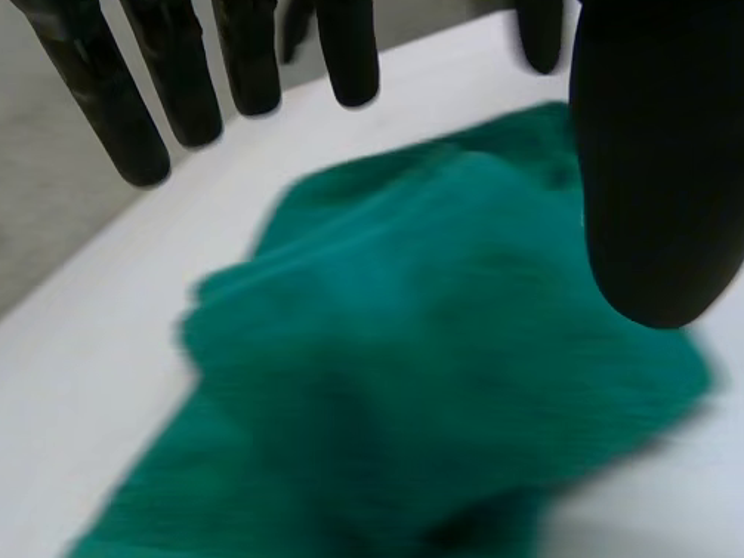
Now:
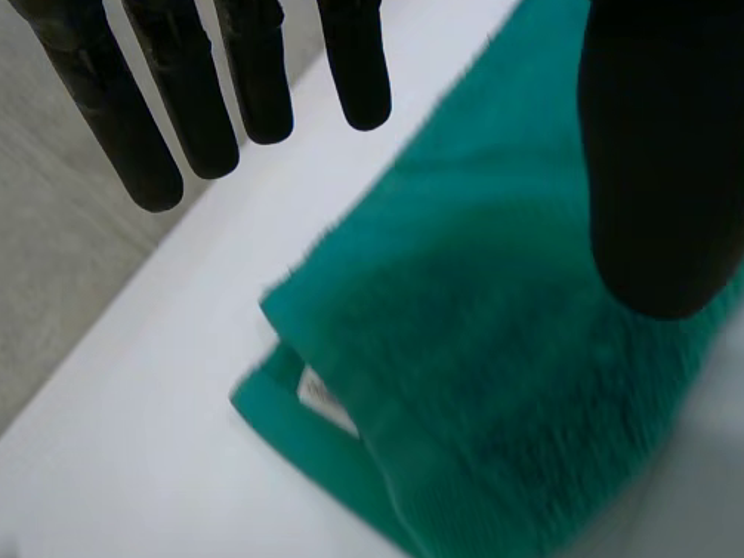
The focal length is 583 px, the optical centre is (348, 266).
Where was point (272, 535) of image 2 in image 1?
out of view
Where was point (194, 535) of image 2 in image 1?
out of view
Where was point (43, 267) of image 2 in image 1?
out of view
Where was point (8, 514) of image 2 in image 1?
out of view
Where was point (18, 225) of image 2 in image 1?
out of view
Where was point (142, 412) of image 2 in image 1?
out of view
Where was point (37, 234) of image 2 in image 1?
out of view
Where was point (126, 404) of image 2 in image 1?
out of view
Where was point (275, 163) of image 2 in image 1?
out of view
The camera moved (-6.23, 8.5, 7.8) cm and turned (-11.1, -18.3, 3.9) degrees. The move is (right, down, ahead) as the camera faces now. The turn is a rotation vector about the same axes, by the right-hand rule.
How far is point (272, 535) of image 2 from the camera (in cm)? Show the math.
Match in image 1: out of view, so can't triangulate
Depth: about 18.9 cm
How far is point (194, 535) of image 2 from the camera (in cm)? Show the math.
Match in image 1: out of view, so can't triangulate
Depth: about 21.7 cm
